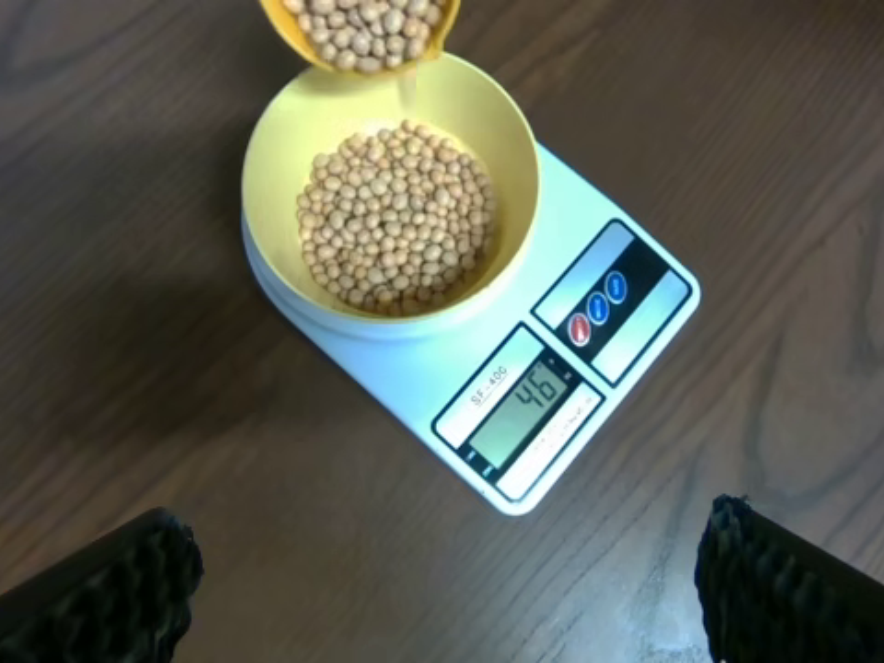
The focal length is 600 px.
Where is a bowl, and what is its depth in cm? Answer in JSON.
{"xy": [328, 107], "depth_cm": 26.8}
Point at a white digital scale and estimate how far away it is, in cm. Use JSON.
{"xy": [505, 387], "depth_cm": 28.5}
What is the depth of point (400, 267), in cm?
26.8
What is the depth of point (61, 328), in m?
0.305
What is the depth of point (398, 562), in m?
0.284
